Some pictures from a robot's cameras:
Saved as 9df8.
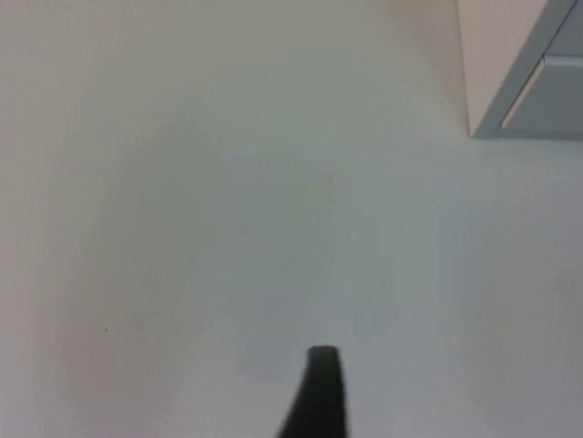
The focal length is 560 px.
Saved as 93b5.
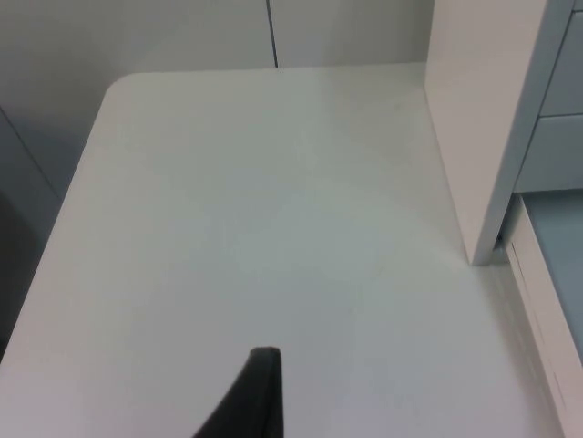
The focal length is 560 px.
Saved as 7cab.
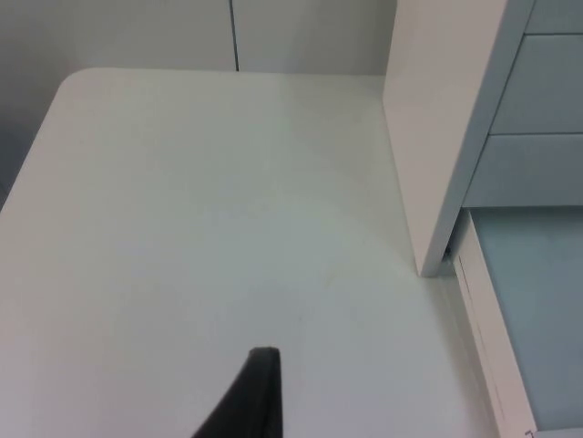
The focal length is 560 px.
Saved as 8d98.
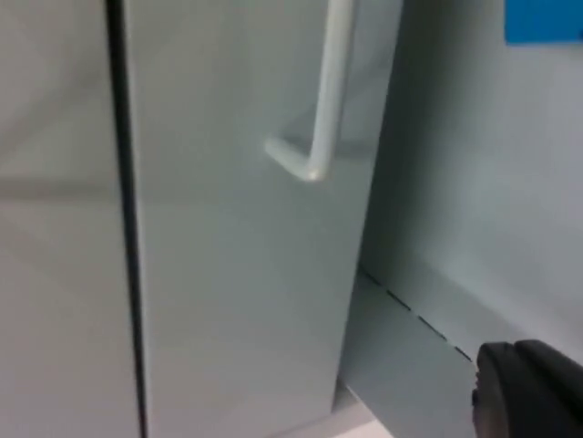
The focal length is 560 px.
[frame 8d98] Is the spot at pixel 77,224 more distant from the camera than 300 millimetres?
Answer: no
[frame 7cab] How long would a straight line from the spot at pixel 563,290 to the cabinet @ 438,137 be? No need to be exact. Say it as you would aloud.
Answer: one hundred ninety-three millimetres
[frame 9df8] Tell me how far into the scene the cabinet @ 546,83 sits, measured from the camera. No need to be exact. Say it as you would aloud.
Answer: three hundred sixty-nine millimetres
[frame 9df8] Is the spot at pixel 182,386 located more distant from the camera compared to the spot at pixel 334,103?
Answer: no
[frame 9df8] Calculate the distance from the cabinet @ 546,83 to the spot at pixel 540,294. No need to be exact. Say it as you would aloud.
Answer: one hundred forty-three millimetres
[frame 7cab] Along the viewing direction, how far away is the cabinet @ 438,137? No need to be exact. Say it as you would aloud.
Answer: four hundred thirty-five millimetres
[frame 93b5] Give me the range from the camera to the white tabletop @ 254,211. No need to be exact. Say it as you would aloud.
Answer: five hundred sixty-two millimetres
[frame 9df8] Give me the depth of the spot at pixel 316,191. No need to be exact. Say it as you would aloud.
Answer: four hundred twenty-two millimetres
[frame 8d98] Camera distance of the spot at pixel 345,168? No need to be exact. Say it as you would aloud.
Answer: one hundred seventy-one millimetres
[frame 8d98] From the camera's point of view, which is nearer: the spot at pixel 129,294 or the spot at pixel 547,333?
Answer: the spot at pixel 129,294
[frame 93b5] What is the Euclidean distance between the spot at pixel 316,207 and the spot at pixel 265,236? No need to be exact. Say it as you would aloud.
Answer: fifty-nine millimetres
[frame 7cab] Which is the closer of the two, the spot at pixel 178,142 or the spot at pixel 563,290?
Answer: the spot at pixel 563,290
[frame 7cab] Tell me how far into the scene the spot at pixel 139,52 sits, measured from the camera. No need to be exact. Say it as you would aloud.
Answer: six hundred seventy-eight millimetres
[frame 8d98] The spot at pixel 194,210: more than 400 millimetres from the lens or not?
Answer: no
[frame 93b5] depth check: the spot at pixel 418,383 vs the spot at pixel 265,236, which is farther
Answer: the spot at pixel 265,236
